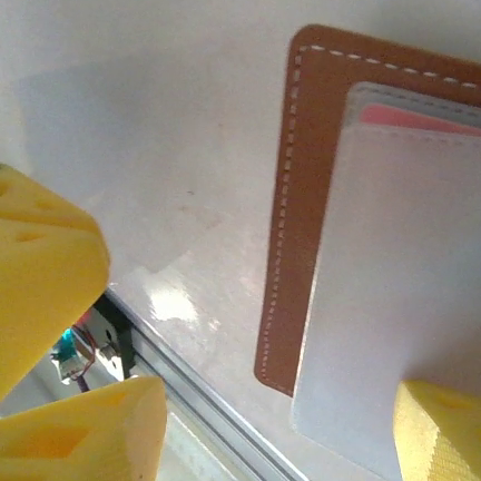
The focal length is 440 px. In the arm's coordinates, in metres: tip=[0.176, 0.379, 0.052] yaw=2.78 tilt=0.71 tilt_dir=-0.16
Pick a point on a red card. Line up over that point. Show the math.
Red card: pixel (415, 119)
Where the gripper would land: (323, 354)
Offset right in the image ≈ 0.010 m
Offset up in the image ≈ 0.057 m
Image right, in the arm's axes = (cos(yaw), sin(yaw)) = (cos(2.78), sin(2.78)) = (-0.935, 0.354)
Image up, in the arm's axes = (-sin(yaw), cos(yaw)) = (-0.354, -0.935)
Move = offset right * image right + offset up * image up = 0.010 * (-0.935, 0.354) + 0.057 * (-0.354, -0.935) = (-0.030, -0.050) m
Goal = tip + move = (0.176, 0.379) + (-0.030, -0.050) = (0.146, 0.329) m
Distance to move = sqrt((-0.030)^2 + (-0.050)^2) = 0.058 m
Already lined up (within 0.02 m)? 0.058 >= 0.02, so no
